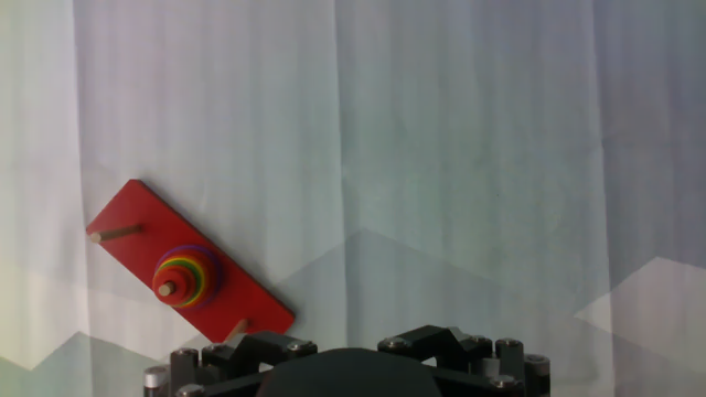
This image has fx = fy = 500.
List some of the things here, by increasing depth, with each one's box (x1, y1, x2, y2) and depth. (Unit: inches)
colorful stacking ring: [152, 246, 222, 309]; 14.5 in
red wooden peg board: [86, 180, 295, 342]; 16.3 in

